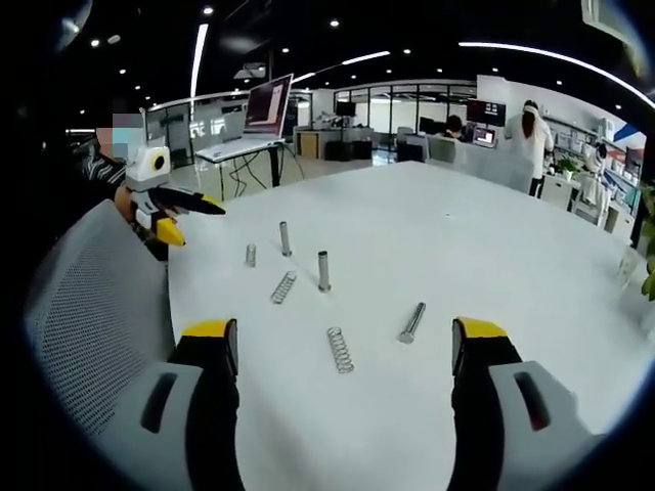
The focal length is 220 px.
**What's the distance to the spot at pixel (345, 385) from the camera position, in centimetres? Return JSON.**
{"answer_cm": 17.4}

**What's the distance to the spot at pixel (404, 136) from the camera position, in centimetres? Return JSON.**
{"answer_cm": 361.0}

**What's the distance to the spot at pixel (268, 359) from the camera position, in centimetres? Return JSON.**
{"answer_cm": 19.8}

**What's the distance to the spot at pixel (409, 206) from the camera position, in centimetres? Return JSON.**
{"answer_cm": 63.6}

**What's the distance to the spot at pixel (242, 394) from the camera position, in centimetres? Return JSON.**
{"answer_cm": 15.5}

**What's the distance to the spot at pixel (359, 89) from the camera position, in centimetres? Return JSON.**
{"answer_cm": 492.5}

